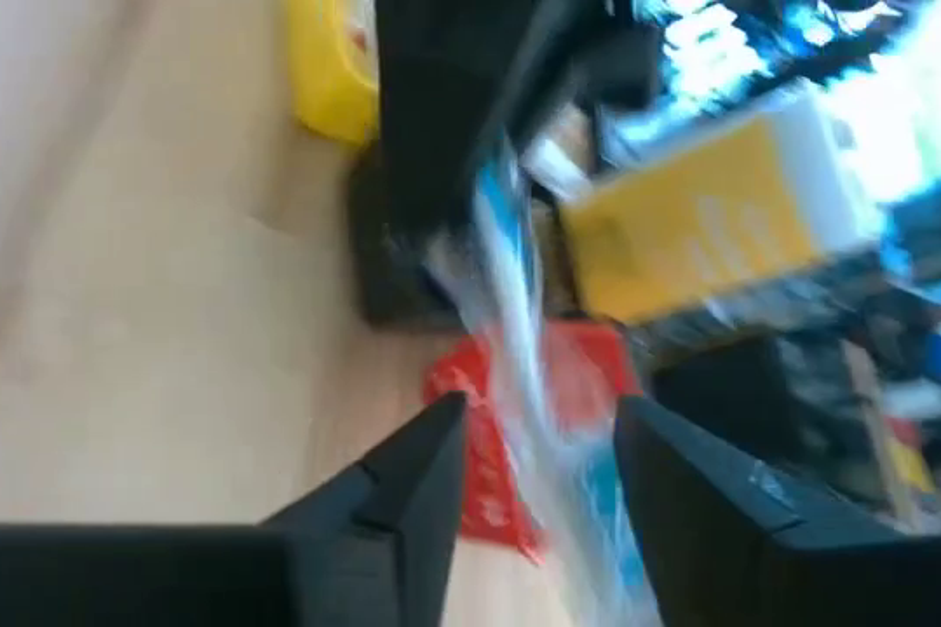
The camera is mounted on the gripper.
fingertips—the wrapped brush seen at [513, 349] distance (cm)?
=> 1.5
